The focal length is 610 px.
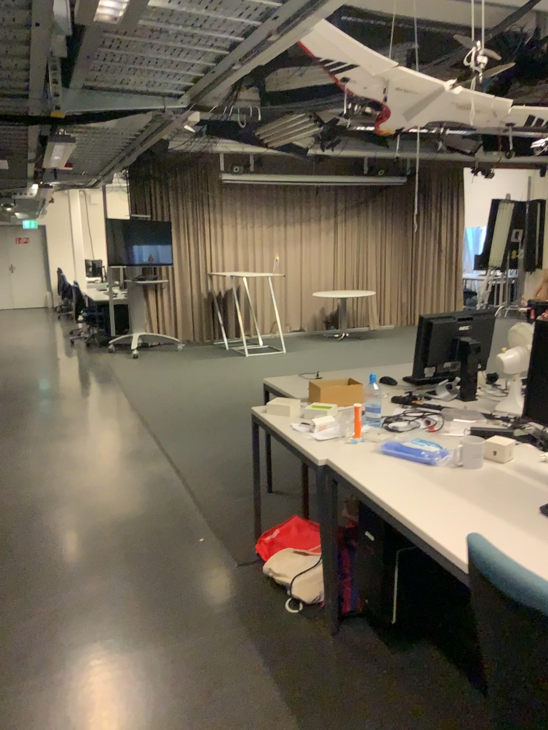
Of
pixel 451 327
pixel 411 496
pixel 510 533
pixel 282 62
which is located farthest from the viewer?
pixel 451 327

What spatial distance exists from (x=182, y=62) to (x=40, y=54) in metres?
0.48

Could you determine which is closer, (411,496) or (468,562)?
(468,562)

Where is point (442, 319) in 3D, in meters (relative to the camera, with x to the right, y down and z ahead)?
(0.87, -0.19, 3.12)

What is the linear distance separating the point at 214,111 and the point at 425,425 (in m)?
1.69

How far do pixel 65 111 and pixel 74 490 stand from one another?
230 centimetres

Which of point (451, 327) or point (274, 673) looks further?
point (451, 327)

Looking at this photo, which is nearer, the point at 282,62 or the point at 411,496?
the point at 411,496

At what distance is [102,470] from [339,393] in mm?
1932

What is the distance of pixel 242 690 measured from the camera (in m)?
2.14

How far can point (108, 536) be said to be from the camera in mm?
3236

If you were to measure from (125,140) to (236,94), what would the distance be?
1.48 meters

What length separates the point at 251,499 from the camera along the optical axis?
136 inches

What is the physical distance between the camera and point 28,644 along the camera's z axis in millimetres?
2373

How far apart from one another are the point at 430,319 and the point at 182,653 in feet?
6.32

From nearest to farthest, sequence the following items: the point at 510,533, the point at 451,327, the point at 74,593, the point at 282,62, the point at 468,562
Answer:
1. the point at 468,562
2. the point at 510,533
3. the point at 282,62
4. the point at 74,593
5. the point at 451,327

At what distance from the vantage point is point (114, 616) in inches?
100

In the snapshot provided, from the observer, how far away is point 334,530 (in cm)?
233

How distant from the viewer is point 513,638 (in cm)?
116

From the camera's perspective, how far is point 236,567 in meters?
2.92

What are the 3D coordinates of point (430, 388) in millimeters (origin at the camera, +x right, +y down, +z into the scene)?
(807, 158, 3109)

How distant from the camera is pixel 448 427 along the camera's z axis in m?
2.61

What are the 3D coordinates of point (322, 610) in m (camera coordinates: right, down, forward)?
(0.20, 1.03, 2.49)
